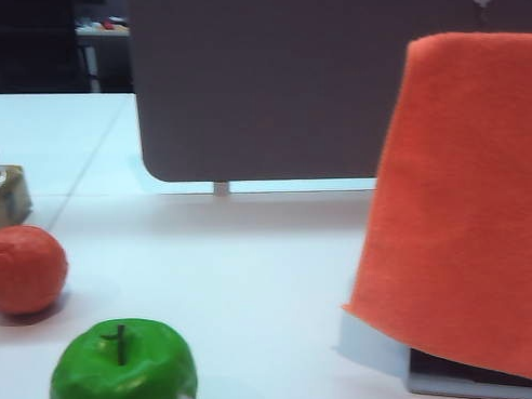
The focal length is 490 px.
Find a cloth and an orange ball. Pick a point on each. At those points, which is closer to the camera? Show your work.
Cloth: at (470, 275), depth: about 31.4 cm
Orange ball: at (18, 266), depth: about 37.2 cm
Compare the depths: 31.4 < 37.2
Closer to the camera: cloth
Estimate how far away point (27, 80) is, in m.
2.908
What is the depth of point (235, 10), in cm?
55.6
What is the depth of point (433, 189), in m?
0.313
